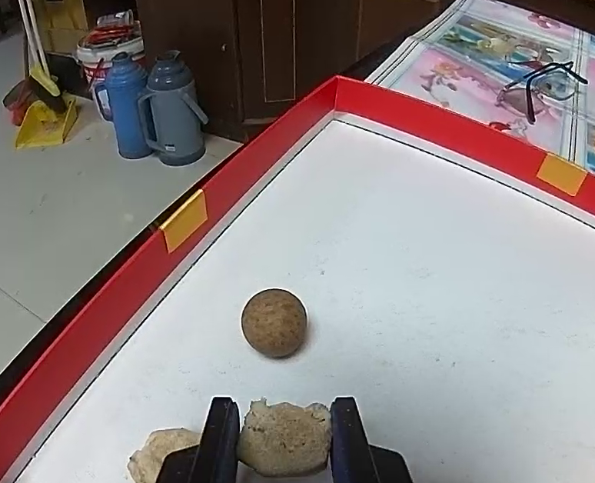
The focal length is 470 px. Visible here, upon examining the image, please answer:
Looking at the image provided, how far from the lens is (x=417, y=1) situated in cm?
113.7

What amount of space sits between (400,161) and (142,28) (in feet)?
4.93

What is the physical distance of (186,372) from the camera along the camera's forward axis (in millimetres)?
154

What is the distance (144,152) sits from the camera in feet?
5.04

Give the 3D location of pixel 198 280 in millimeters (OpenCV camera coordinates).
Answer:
(-38, 15, 182)

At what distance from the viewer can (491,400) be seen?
150mm

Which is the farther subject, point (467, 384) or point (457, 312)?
point (457, 312)

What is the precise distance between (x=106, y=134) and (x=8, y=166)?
0.41 meters

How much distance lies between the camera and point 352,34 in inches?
51.15

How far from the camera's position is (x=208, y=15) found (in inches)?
51.14

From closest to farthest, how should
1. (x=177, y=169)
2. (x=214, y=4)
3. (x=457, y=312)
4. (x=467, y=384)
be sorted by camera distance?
1. (x=467, y=384)
2. (x=457, y=312)
3. (x=214, y=4)
4. (x=177, y=169)

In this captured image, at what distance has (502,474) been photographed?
13.2 centimetres

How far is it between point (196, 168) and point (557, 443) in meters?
1.47

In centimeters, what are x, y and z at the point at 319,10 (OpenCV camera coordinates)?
(6.8, -68.9, 129.5)

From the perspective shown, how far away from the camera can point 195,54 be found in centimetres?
142.1

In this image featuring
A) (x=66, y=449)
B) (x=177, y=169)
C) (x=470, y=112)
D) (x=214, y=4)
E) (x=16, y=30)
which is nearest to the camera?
(x=66, y=449)

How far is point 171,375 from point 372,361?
69mm

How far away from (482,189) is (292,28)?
1.27 m

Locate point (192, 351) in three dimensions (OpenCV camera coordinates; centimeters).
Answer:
(-3.7, 3.8, 15.9)

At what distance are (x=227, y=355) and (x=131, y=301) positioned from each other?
3.9cm

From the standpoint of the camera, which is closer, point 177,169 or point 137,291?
point 137,291

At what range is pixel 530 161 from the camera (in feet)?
0.73

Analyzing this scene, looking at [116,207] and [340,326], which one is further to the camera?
[116,207]
